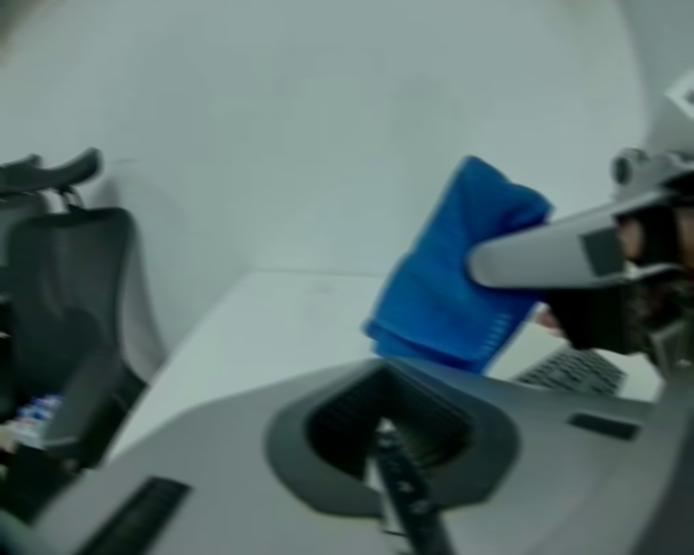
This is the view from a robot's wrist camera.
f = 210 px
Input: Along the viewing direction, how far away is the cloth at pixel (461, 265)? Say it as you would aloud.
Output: ten centimetres
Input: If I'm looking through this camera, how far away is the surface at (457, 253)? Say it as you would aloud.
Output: ten centimetres
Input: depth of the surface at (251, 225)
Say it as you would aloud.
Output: fifty centimetres
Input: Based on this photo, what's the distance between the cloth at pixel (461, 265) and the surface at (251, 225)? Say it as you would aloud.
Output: fifty-two centimetres
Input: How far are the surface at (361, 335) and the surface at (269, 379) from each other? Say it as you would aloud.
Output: fifteen centimetres
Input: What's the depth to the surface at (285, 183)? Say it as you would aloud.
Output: forty-seven centimetres
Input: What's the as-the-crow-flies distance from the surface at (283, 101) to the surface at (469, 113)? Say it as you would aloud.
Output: forty-nine centimetres
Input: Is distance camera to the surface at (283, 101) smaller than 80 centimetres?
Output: yes
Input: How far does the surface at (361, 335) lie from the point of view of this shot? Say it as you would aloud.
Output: thirty-four centimetres
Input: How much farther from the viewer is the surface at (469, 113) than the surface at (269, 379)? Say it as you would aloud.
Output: sixteen centimetres
